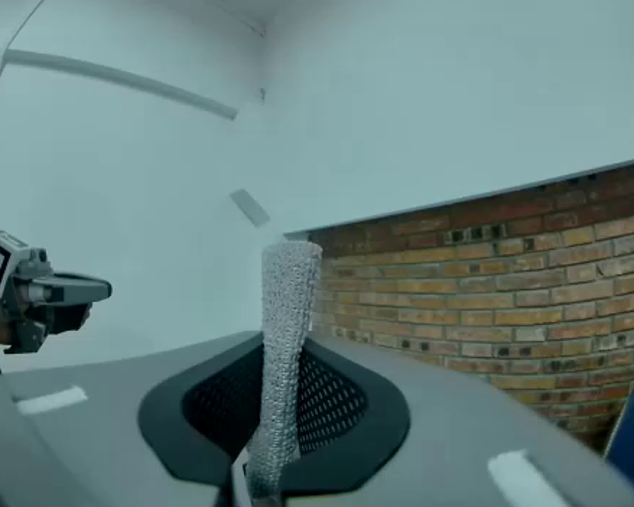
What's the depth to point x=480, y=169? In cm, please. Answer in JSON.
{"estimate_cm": 54.1}
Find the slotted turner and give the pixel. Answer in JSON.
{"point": null}
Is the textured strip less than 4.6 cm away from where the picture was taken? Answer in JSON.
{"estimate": false}
